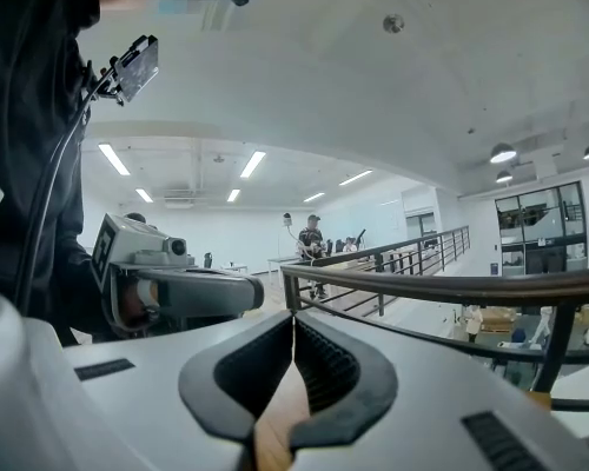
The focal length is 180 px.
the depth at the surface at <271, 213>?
~6.90 m.
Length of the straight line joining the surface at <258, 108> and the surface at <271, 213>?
~5.53 m.
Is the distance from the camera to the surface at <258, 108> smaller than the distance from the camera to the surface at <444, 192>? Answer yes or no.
Yes.
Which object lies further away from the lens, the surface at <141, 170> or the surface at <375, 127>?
The surface at <141, 170>.
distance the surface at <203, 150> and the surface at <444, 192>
~6.78 m.
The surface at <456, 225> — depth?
~4.56 m.
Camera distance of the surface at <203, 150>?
~3.67 m.
